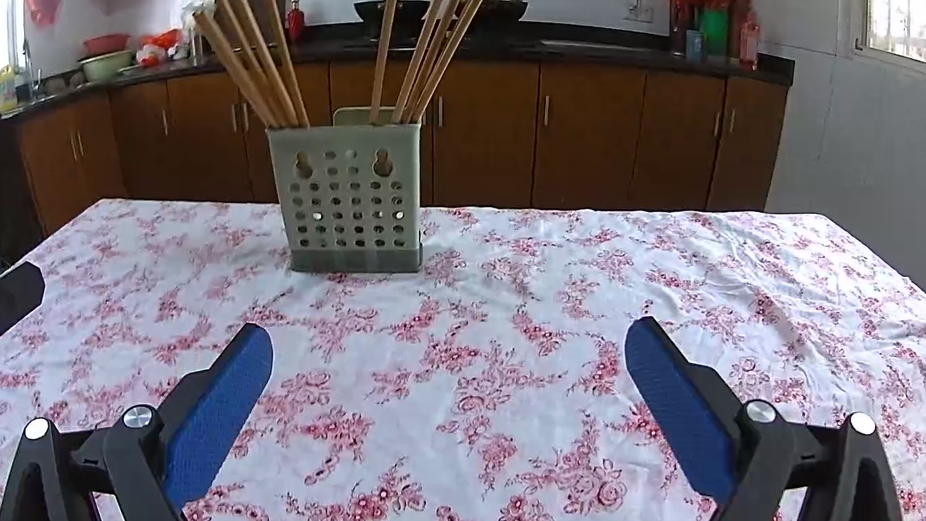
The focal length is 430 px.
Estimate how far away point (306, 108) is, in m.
1.498
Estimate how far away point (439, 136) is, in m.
1.534
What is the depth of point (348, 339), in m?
0.308
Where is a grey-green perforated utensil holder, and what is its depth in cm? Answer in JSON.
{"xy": [348, 179], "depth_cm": 35.5}
